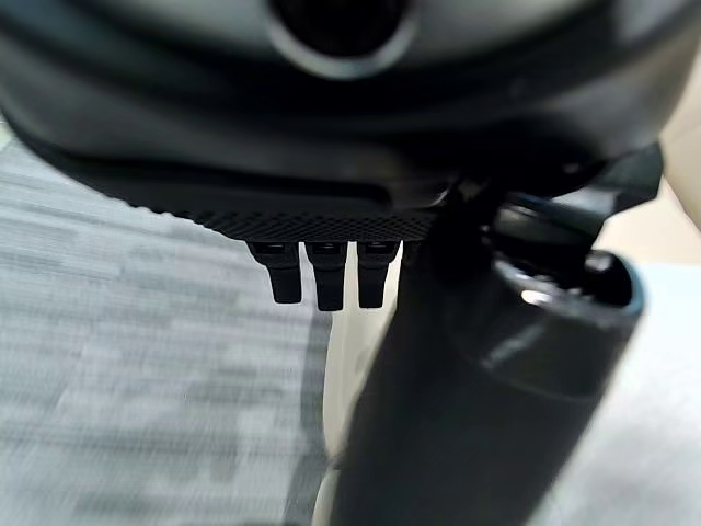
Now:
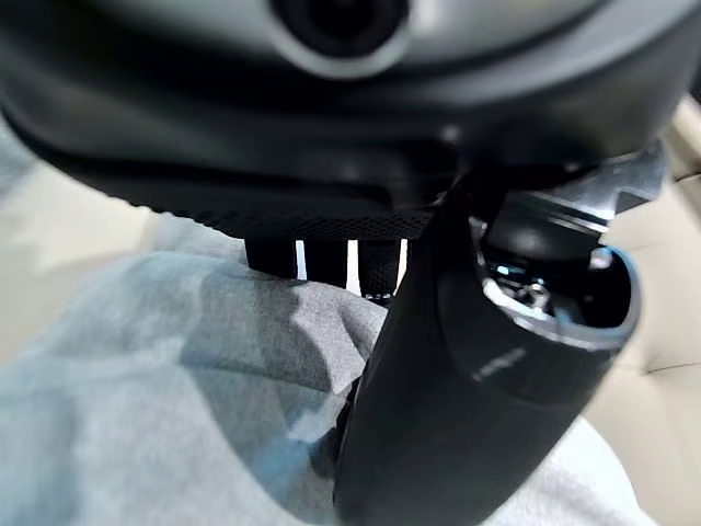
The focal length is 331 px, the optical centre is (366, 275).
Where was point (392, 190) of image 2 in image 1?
on the gripper
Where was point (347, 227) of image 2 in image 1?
on the gripper
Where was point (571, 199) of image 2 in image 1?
moved
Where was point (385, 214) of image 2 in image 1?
on the gripper
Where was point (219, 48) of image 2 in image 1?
on the gripper
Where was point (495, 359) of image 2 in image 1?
on the gripper
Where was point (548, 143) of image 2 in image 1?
on the gripper
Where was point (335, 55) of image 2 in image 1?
on the gripper
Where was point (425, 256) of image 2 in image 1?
on the gripper
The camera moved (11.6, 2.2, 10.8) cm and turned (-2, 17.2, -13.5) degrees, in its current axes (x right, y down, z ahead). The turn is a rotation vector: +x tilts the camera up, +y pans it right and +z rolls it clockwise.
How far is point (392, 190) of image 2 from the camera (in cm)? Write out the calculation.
Match in image 1: it moves with the camera, so can't triangulate
Estimated depth ≈ 6.4 cm
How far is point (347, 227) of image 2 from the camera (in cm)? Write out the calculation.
Match in image 1: it moves with the camera, so can't triangulate
Estimated depth ≈ 8.8 cm
